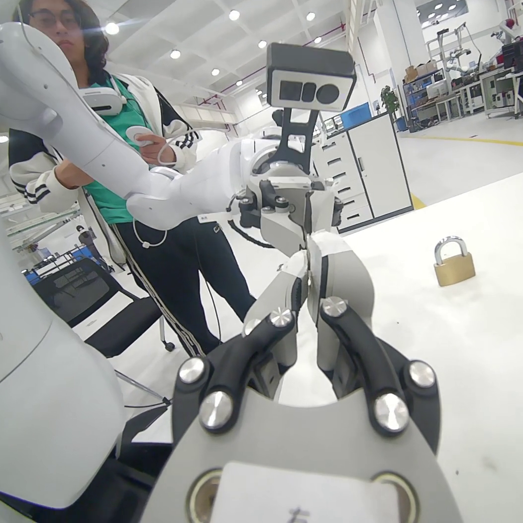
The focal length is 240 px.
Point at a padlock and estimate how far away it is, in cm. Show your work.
Location: (455, 263)
Edges: (434, 265), (471, 254)
Size in the image = √((471 − 434)² + (265 − 254)²) = 39 px
Real size ≈ 4.4 cm
Distance from the camera = focal length × real size / size in the image = 240 × 4.4 / 39 = 27.1 cm
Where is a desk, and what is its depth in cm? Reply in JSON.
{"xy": [522, 321], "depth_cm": 21.2}
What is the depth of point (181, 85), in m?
5.497
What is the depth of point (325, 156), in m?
1.910
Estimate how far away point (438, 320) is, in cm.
25.8
